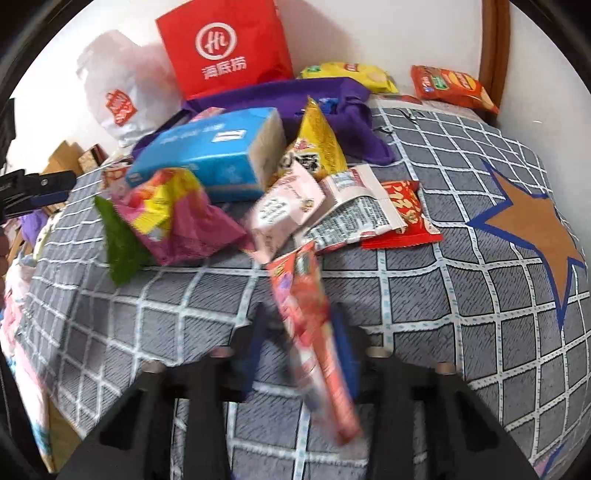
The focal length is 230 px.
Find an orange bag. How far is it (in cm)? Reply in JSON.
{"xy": [452, 86], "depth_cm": 28.2}
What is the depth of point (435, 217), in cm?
15.2
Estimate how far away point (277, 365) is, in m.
0.113
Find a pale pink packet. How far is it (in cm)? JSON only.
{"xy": [286, 209], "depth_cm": 14.7}
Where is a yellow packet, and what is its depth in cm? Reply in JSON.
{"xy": [321, 144], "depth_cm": 16.2}
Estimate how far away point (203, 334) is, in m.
0.125
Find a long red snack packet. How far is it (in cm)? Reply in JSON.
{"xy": [311, 325], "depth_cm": 10.4}
